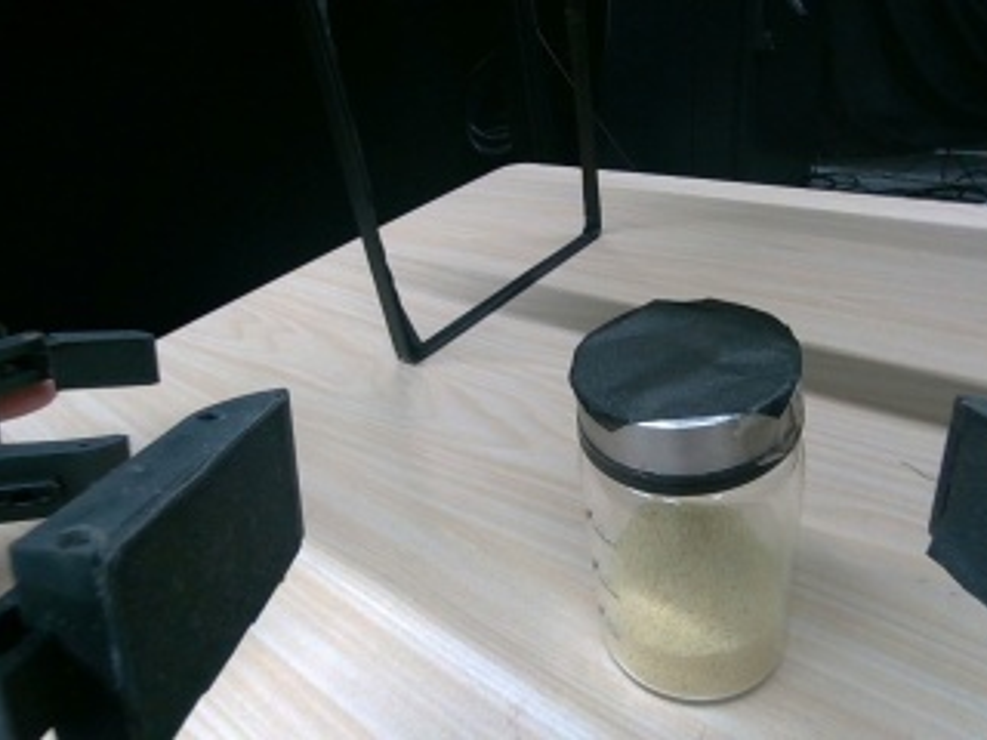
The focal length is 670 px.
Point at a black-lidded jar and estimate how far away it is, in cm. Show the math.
Location: (686, 374)
Endpoints: (590, 505), (800, 494)
Size in pixels = √((800 − 590)² + (505 − 494)²) = 210 px
True size ≈ 5.2 cm
Depth = focal length × true size ÷ size in pixels = 670 × 5.2 ÷ 210 = 16.6 cm
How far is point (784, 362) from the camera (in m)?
0.150
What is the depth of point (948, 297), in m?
0.371
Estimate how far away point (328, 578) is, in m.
0.257
